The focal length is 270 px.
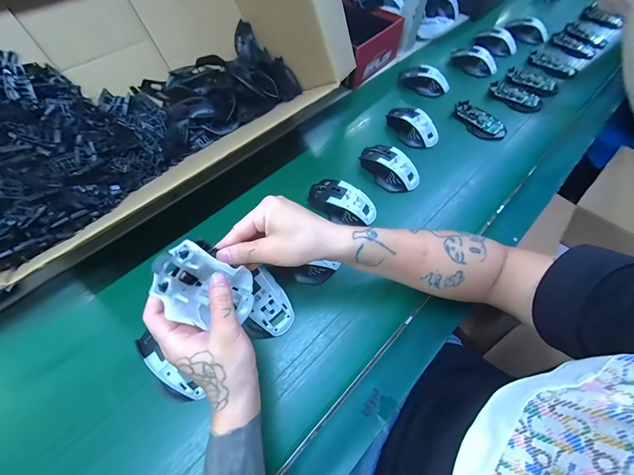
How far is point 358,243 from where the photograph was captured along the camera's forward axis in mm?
272

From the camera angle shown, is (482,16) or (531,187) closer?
(531,187)

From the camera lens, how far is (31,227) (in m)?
0.296

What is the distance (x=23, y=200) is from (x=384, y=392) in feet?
1.548

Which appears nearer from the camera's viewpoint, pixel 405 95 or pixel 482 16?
pixel 405 95

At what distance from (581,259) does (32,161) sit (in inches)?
23.80

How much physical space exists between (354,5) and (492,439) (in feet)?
2.867

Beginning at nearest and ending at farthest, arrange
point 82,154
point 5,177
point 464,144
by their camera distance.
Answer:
point 5,177, point 82,154, point 464,144

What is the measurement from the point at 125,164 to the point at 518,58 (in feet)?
2.950

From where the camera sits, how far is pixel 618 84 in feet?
1.927

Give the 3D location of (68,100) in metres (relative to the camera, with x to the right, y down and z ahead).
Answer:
(-0.352, -0.194, 0.380)

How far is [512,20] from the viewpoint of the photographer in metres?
0.788

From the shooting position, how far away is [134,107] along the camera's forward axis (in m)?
0.442

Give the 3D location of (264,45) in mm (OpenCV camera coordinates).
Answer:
(-99, -366, 512)

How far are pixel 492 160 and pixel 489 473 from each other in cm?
49.9

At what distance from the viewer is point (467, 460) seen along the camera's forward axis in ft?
0.860

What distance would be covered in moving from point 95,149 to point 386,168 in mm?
446

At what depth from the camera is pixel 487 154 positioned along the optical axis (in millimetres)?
530

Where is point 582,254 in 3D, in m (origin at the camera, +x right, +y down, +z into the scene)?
(0.246, 0.015, 0.248)

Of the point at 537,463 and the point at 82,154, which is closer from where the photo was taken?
the point at 537,463

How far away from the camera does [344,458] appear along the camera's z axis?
0.981ft

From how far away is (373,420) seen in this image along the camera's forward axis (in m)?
0.314

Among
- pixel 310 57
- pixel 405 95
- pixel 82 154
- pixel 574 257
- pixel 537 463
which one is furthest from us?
pixel 405 95
